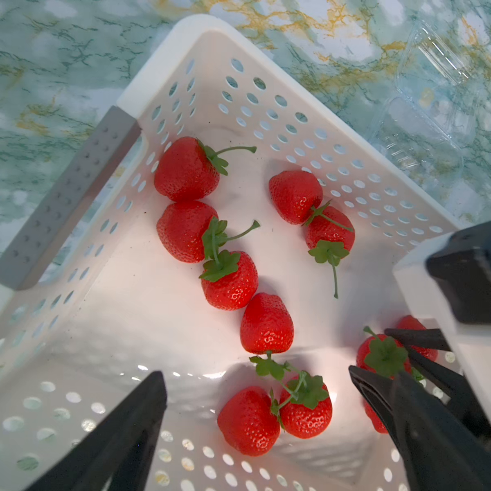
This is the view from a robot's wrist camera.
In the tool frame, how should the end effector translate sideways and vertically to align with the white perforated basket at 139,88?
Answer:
Move the gripper 61 millimeters to the left and 86 millimeters up.
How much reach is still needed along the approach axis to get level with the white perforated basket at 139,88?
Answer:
Close to 78 millimeters.
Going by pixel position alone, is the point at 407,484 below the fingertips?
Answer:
Yes.
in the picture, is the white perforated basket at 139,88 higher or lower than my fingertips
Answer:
The white perforated basket at 139,88 is higher in the picture.
